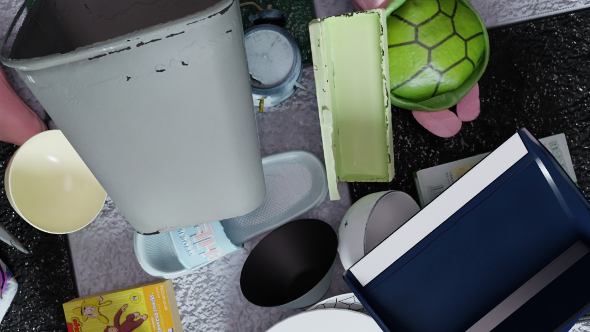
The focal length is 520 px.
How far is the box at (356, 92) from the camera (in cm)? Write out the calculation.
Opposite edges: (347, 14), (365, 182)
Real size ~ 18.1 cm
Size in the image = sqrt((365 - 347)**2 + (182 - 14)**2) = 169 px
Depth = focal length * real size / size in the image = 520 * 18.1 / 169 = 55.7 cm
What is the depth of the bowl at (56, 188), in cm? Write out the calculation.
Opposite edges: (21, 145), (83, 228)
Real size ~ 12.3 cm
Size in the image = sqrt((83 - 21)**2 + (228 - 145)**2) = 104 px
Depth = focal length * real size / size in the image = 520 * 12.3 / 104 = 61.5 cm
